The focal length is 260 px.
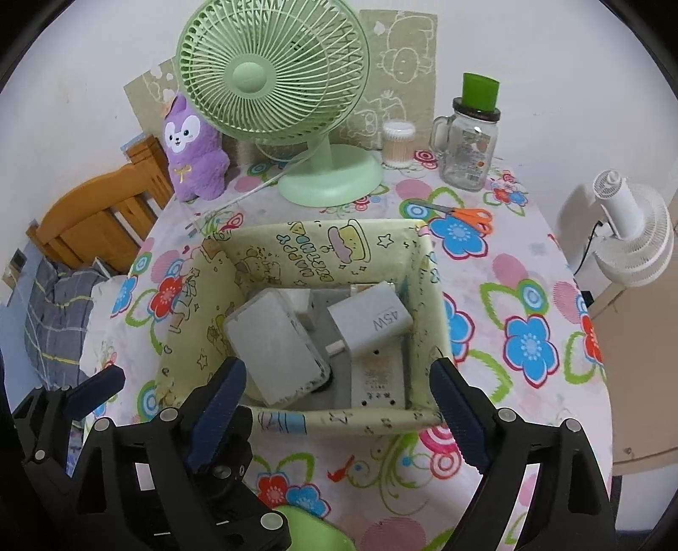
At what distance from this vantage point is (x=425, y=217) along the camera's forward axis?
339 mm

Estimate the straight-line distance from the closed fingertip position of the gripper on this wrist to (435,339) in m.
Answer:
0.064

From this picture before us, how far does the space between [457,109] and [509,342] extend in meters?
0.311

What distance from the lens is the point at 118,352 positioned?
0.273 meters

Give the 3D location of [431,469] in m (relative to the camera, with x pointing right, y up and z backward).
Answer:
(0.083, -0.157, -0.179)

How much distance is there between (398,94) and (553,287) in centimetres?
39.8

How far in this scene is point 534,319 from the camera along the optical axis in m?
0.238

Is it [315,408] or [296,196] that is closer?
[315,408]

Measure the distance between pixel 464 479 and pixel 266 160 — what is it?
0.593 m

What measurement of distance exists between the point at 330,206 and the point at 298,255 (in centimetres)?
16.5

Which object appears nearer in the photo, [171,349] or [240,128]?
[171,349]

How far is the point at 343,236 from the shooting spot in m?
0.214

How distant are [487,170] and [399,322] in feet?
0.991

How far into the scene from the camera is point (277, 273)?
0.255m

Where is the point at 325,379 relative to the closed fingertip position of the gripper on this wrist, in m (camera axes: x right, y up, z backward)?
(-0.010, -0.028, -0.053)

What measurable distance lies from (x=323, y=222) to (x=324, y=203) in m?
0.175

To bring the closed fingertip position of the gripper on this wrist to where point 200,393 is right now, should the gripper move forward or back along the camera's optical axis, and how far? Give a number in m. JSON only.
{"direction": "back", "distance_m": 0.047}

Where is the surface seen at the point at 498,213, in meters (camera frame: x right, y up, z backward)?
(0.245, 0.117, -0.331)

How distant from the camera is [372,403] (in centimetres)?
19.4

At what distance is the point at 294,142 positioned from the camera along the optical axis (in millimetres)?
283

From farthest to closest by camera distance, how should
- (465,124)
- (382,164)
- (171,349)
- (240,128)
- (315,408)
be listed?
(382,164) → (465,124) → (240,128) → (315,408) → (171,349)

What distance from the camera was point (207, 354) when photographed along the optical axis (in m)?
0.203

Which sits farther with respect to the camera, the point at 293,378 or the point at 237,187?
the point at 237,187

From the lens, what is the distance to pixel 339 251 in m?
0.228

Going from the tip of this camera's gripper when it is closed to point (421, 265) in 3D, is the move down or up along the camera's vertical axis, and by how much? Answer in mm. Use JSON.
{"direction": "up", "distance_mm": 55}

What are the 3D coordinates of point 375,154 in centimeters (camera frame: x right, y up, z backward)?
(7.1, 25.5, -43.9)

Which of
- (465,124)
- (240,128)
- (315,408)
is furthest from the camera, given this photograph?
(465,124)
